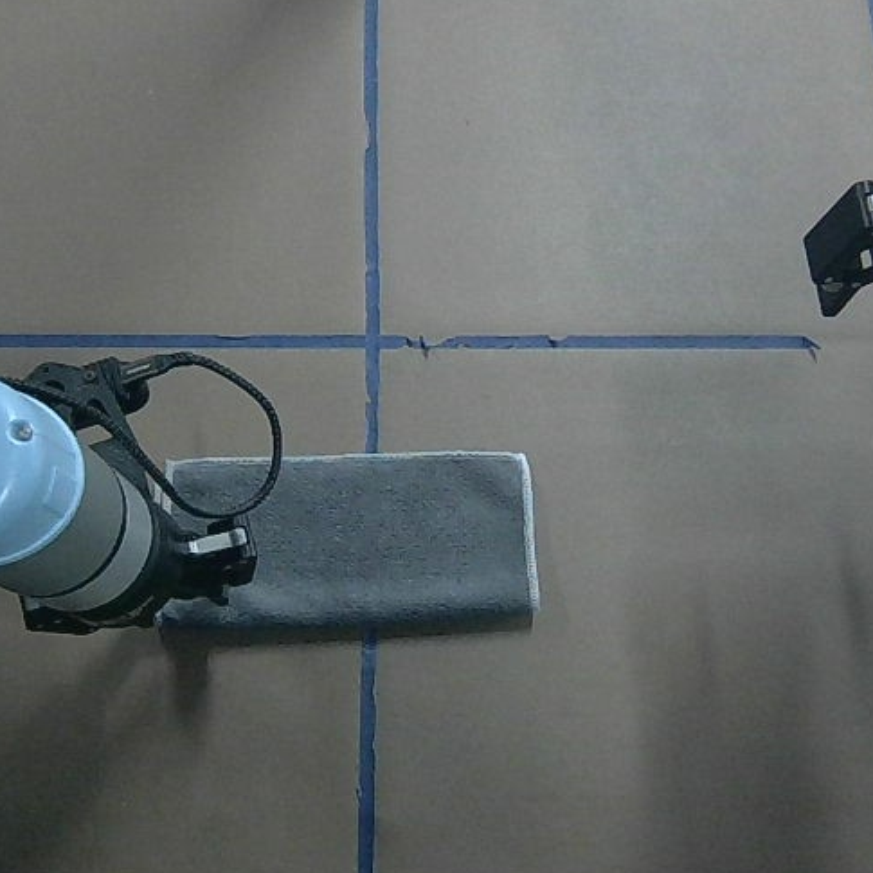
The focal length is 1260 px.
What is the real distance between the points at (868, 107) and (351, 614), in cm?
56.9
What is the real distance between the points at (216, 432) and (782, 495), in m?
0.390
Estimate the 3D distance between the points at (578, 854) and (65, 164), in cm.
61.4
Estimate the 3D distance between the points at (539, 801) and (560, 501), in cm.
20.1
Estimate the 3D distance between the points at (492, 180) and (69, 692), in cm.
47.7
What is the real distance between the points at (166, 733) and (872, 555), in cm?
48.1
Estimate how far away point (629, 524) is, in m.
0.853
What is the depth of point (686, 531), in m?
0.849
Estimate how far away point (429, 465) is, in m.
0.857
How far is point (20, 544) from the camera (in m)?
0.510
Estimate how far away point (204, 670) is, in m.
0.815
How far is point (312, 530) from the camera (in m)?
0.837
